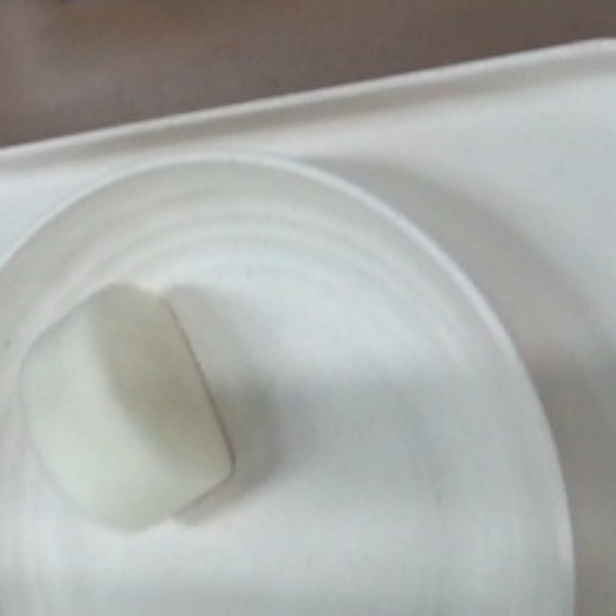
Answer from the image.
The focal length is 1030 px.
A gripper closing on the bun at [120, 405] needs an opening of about 4.9 cm.
